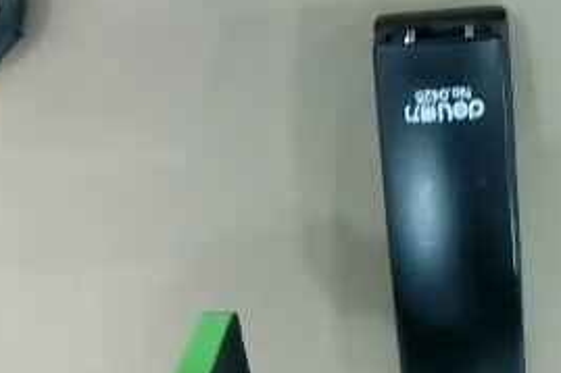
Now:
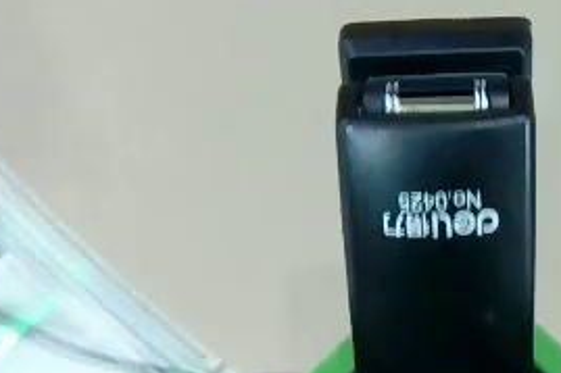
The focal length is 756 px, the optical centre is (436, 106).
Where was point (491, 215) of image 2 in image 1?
moved
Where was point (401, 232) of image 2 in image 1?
moved
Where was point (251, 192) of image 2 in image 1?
out of view
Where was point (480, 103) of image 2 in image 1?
moved
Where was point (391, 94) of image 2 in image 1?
moved
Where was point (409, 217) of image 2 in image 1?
moved
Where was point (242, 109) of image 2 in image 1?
out of view
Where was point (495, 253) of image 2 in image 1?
on the gripper
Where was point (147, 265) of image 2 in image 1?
out of view
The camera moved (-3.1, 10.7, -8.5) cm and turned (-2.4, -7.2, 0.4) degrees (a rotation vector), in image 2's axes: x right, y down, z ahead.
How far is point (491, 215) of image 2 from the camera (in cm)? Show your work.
Same point in image 1: it moved, so can't triangulate
Estimated depth ≈ 10.6 cm
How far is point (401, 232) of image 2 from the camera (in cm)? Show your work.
Same point in image 1: it moved, so can't triangulate
Estimated depth ≈ 10.6 cm
